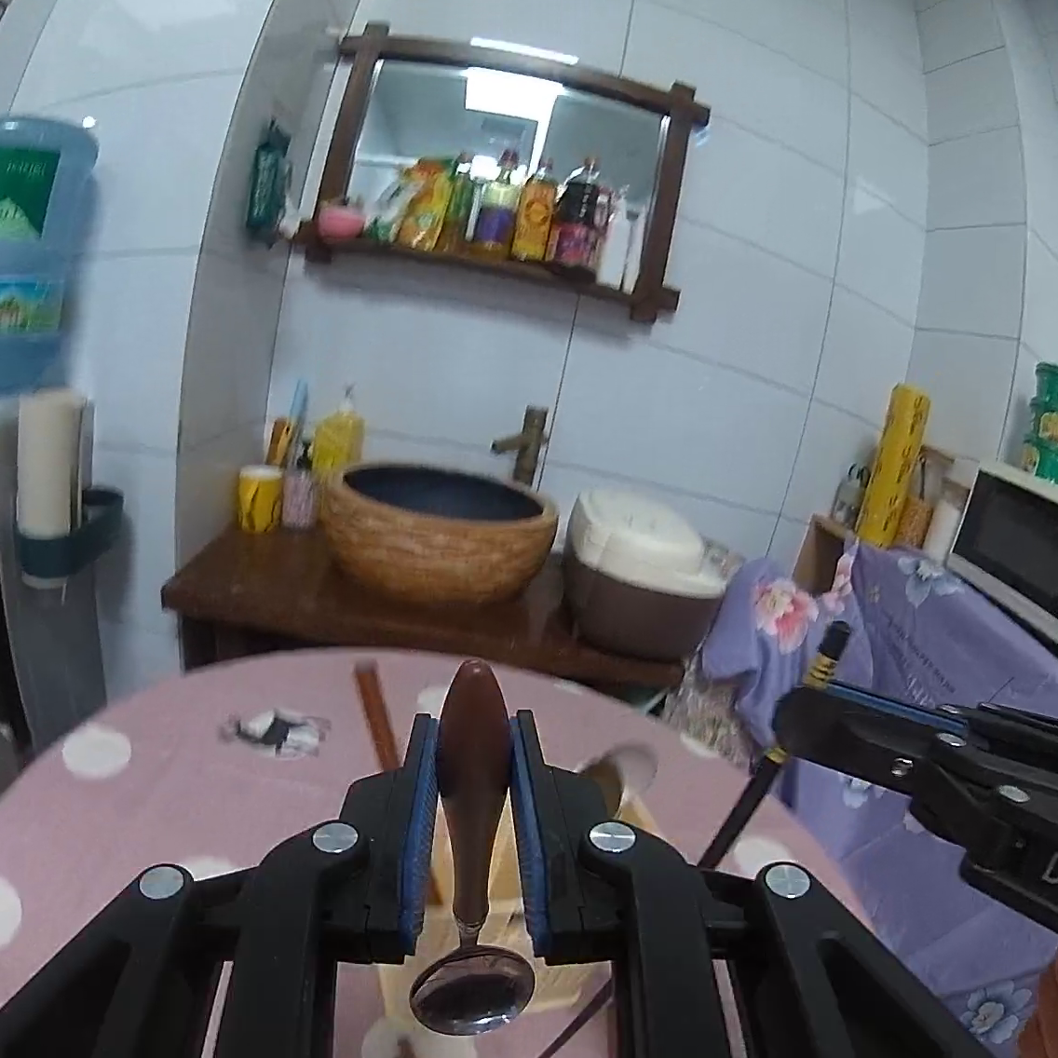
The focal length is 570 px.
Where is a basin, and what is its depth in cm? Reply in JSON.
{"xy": [434, 535], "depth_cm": 76.2}
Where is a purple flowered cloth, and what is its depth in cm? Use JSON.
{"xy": [930, 641], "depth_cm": 78.3}
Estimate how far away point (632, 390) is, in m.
1.110
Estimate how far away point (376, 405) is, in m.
1.107
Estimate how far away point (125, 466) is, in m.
0.737
